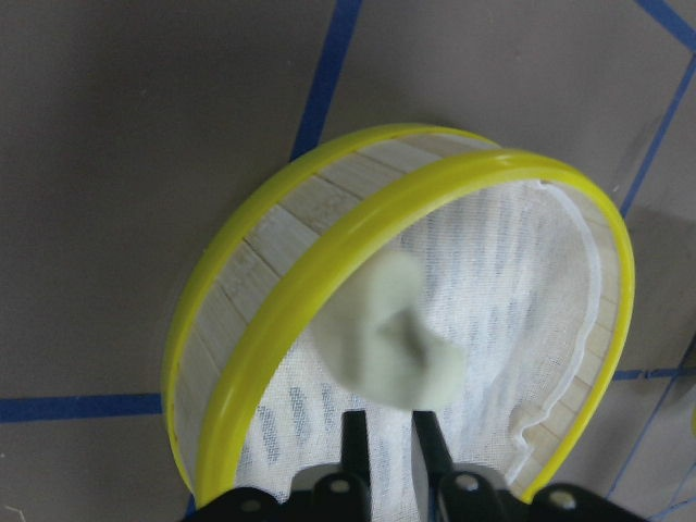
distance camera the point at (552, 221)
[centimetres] about 23.8 centimetres
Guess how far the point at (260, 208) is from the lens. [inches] about 7.1 inches
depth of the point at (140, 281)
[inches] about 7.1 inches
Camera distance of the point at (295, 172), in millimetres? about 186 millimetres
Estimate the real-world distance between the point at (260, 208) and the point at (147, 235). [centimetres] about 4.0 centimetres
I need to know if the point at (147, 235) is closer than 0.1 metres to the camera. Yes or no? no
